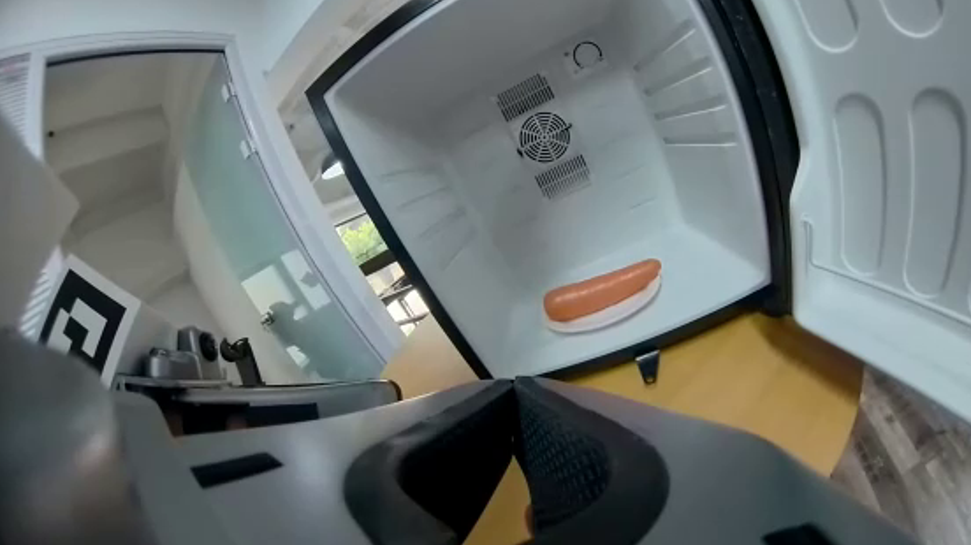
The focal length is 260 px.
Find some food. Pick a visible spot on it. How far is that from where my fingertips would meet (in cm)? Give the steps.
Where the fingertips would meet: at (503, 371), depth ≈ 10.7 cm
Food: at (569, 303), depth ≈ 36.1 cm
Forward = object depth − fingertip depth = 36.1 − 10.7 = 25.4 cm
Right of the fingertips ≈ 7.6 cm
Down from the fingertips ≈ 2.5 cm
Total distance = √(forward² + right² + down²) = √(25.4² + 7.6² + 2.5²) = 26.6 cm
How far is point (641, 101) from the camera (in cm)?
37.6
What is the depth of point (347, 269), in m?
1.13
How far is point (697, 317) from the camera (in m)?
0.27
